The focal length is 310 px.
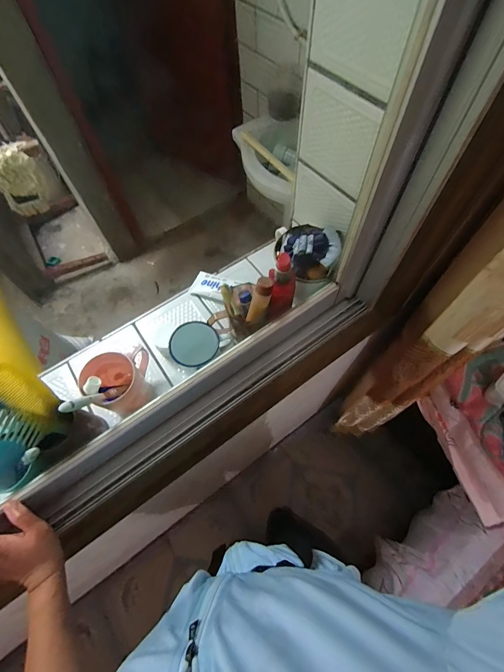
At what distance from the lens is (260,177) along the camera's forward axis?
1244mm

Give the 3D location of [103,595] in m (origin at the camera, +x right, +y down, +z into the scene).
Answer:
(-0.572, 0.997, 1.201)

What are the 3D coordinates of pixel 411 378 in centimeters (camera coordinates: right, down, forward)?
(37.4, 10.0, 73.2)

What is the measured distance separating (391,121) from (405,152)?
4.9cm

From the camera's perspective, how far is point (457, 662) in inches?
6.36

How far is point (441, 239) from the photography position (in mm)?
492

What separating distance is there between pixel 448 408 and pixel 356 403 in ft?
0.854

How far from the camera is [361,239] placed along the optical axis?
471 millimetres

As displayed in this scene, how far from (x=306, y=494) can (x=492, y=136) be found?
1.377 metres

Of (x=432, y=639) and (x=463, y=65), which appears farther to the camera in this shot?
(x=463, y=65)

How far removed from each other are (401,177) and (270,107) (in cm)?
120.0

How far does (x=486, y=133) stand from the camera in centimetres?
32.7

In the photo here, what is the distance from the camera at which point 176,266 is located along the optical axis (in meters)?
1.923

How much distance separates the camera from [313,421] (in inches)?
56.44

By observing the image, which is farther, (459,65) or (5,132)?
(5,132)

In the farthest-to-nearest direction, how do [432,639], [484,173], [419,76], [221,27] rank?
[221,27]
[484,173]
[419,76]
[432,639]

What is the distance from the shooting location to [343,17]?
19.31 inches

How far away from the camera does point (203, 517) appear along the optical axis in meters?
1.314

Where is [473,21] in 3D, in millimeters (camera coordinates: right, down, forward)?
(188, -268, 266)

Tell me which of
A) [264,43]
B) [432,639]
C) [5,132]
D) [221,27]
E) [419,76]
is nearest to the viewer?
[432,639]

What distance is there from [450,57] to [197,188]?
6.629ft

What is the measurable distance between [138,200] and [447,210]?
193.3cm
